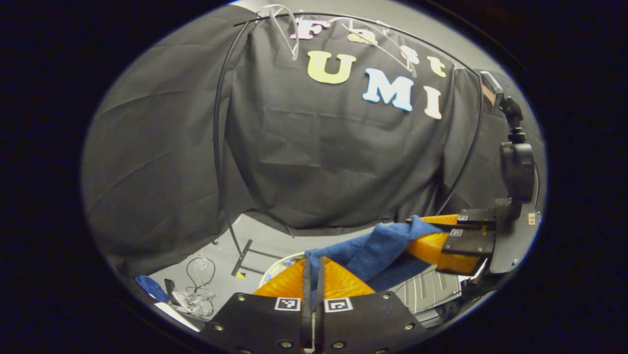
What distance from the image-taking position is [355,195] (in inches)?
43.02

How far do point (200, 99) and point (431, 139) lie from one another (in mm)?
1461

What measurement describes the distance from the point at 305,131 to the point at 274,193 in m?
0.581

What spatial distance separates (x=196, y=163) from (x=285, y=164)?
1.887ft

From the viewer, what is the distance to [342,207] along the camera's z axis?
1171 millimetres

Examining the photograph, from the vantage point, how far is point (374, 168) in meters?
0.971

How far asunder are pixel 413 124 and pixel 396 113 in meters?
0.141

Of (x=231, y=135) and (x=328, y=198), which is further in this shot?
(x=328, y=198)

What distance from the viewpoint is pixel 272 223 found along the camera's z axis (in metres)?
1.306

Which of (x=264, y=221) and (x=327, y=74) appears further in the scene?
(x=264, y=221)

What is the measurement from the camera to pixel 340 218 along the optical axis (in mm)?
1240

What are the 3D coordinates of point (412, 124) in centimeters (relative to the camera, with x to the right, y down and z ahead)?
(62.9, -39.4, 80.2)

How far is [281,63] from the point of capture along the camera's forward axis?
2.294ft

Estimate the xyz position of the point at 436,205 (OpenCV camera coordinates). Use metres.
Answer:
(0.981, 0.239, 0.950)

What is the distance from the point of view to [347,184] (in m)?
1.063

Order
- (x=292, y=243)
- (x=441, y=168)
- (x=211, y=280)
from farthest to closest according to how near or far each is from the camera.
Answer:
(x=292, y=243) → (x=441, y=168) → (x=211, y=280)

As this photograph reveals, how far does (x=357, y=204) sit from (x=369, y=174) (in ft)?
0.969

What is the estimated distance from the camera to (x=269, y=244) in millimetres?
1099

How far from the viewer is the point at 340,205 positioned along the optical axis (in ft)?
3.814

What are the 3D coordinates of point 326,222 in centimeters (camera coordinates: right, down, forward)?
(11.0, 42.2, 128.7)

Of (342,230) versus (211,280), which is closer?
(211,280)

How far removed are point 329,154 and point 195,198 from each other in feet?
2.953

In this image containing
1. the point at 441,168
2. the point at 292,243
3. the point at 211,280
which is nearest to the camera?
the point at 211,280
